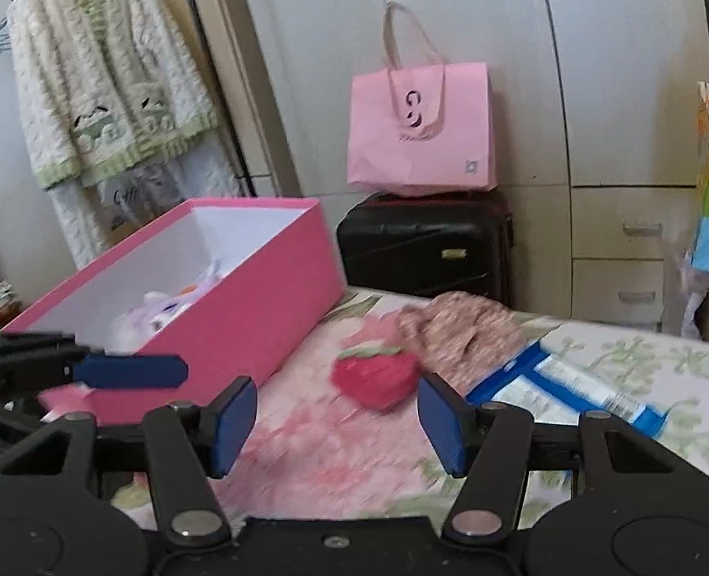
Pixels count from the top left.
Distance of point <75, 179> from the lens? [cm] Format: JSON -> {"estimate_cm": 108.1}
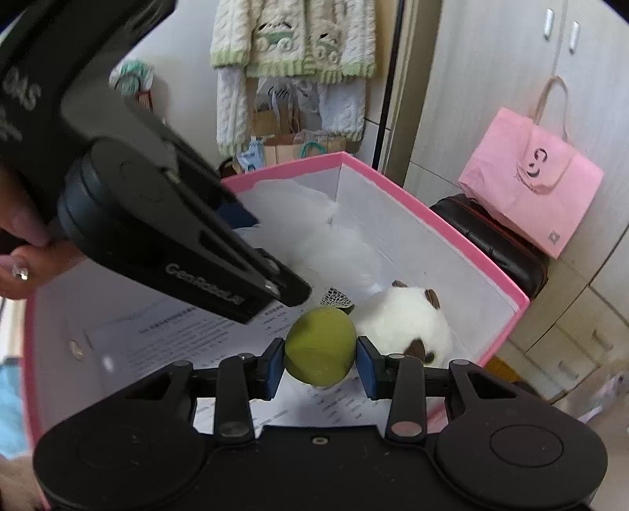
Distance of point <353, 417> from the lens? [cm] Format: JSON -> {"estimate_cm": 20.4}
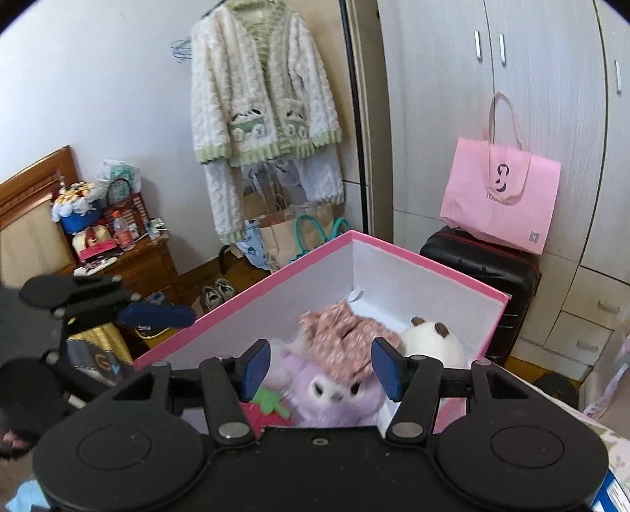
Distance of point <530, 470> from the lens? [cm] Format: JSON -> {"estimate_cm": 3.5}
